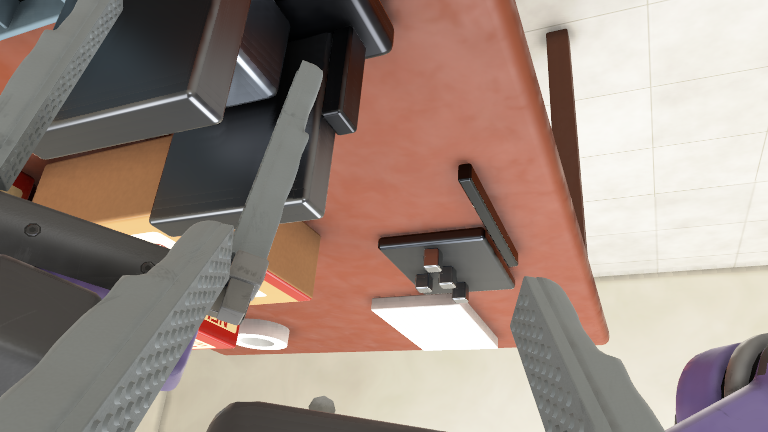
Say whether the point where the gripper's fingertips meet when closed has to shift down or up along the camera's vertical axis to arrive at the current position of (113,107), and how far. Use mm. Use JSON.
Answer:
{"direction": "up", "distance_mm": 67}

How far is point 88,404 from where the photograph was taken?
0.295ft

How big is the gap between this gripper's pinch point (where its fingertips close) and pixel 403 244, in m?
0.573

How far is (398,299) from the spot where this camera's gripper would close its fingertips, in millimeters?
799

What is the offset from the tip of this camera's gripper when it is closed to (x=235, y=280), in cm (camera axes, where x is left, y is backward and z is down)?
(5.2, -4.9, 0.6)

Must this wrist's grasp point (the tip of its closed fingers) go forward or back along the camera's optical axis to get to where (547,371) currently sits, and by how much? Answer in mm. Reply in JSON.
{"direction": "back", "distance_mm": 35}

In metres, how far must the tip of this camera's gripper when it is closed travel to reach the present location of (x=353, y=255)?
0.658

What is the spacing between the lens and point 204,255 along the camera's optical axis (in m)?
0.143

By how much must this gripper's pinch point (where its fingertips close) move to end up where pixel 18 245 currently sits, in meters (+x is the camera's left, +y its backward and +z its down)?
(0.112, -0.019, -0.008)

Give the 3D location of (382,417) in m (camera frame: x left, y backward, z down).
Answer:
(0.007, -2.862, 0.970)

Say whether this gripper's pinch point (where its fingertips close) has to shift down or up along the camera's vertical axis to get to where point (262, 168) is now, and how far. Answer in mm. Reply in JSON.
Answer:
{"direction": "up", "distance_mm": 36}

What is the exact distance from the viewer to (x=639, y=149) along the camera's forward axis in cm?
182.4

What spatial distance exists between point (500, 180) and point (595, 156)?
4.544ft

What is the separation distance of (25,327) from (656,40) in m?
1.553

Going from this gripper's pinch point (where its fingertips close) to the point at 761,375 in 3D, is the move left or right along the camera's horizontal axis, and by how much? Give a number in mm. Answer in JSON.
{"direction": "right", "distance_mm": 198}

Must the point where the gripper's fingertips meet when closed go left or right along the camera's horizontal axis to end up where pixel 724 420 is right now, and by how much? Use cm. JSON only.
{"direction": "right", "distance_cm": 16.2}

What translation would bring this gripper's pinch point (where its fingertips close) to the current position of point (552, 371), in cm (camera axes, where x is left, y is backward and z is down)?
(-4.0, 3.7, 1.7)

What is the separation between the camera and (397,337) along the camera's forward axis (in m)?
1.187

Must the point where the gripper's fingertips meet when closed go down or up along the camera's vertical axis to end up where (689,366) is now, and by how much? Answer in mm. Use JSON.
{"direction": "down", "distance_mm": 74}

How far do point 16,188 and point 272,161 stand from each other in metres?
0.557
